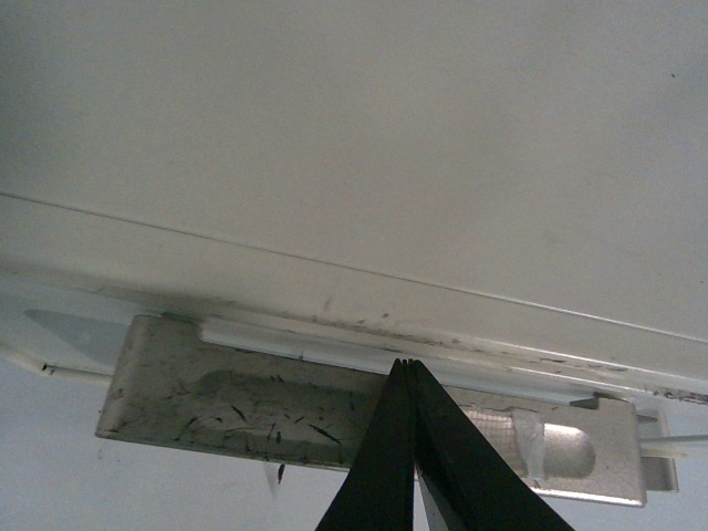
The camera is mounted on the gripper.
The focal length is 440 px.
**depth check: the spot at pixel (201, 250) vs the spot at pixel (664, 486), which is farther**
the spot at pixel (664, 486)

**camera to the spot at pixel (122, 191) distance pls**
8.8 cm

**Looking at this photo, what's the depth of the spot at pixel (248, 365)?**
9.7 cm

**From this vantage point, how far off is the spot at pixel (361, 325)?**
9.2 cm

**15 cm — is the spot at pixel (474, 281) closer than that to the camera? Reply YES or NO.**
YES

